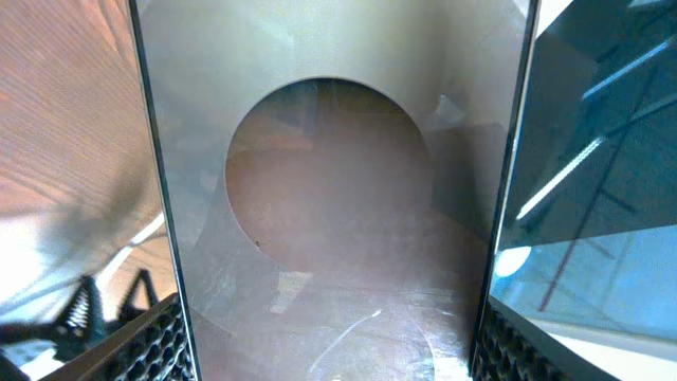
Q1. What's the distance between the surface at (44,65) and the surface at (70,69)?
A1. 24 mm

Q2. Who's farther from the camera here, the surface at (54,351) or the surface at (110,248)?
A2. The surface at (110,248), I'd say.

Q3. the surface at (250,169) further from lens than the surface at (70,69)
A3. No

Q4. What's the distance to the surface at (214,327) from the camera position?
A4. 90 mm, roughly.

